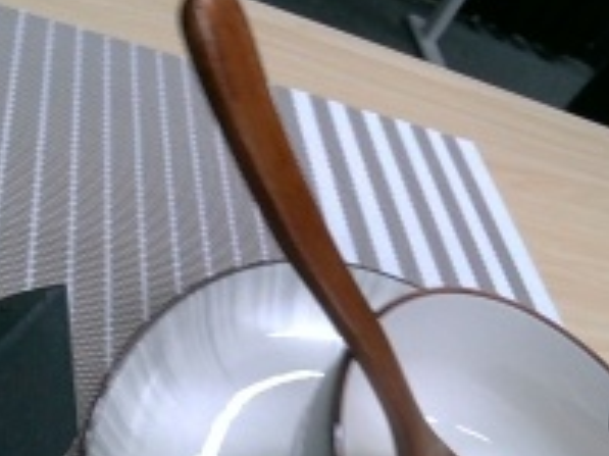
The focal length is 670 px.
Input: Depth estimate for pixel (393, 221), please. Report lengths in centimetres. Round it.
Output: about 33 cm
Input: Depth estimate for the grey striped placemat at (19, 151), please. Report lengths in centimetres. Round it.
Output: about 25 cm
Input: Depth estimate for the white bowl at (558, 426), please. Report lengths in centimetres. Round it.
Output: about 20 cm
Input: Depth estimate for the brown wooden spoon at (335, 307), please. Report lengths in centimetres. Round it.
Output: about 14 cm
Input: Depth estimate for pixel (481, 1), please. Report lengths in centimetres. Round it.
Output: about 261 cm
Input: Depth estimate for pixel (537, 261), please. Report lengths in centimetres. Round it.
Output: about 37 cm
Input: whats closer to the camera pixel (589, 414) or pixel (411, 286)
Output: pixel (589, 414)
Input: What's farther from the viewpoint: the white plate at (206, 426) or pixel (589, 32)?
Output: pixel (589, 32)
